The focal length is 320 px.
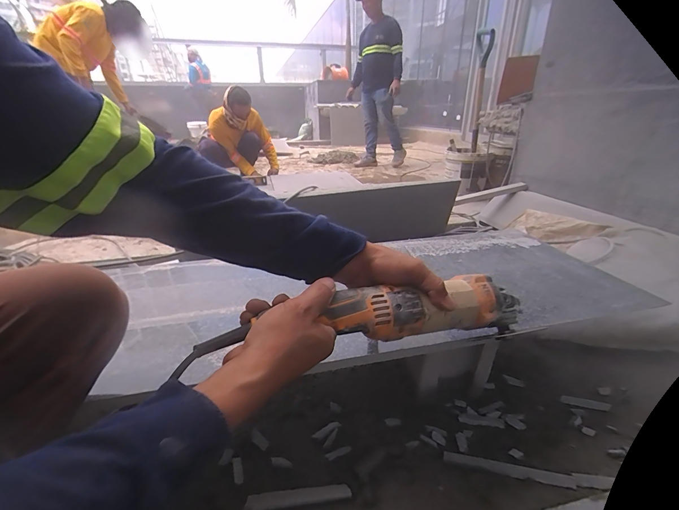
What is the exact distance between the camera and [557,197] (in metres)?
1.33

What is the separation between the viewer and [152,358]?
1.474 feet

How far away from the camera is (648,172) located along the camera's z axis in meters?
1.04

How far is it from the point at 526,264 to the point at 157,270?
2.664 ft

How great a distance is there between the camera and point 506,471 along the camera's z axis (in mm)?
492

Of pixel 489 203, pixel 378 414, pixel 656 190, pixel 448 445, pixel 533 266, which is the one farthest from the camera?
pixel 489 203

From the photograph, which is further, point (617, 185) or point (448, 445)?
point (617, 185)

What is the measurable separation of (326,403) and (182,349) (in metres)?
0.29

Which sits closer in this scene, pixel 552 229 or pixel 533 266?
pixel 533 266

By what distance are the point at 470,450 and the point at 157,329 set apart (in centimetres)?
54.7

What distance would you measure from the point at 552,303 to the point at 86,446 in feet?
2.08

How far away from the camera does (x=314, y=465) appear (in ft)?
1.65

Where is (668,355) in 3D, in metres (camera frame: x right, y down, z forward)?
(0.746, 0.227, 0.715)

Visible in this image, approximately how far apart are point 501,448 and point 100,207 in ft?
2.12

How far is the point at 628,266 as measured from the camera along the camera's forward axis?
0.86 metres

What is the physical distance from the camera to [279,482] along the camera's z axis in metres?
0.48

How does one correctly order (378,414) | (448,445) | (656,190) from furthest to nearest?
(656,190), (378,414), (448,445)

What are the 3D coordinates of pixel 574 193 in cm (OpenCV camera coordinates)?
(94.7, -24.7, 126.9)

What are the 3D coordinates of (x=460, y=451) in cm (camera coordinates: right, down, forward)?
(19.9, 32.4, 52.1)

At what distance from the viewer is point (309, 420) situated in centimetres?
57.8

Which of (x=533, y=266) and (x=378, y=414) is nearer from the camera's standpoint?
(x=378, y=414)

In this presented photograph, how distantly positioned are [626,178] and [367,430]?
1236 mm

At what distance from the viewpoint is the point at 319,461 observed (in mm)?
508
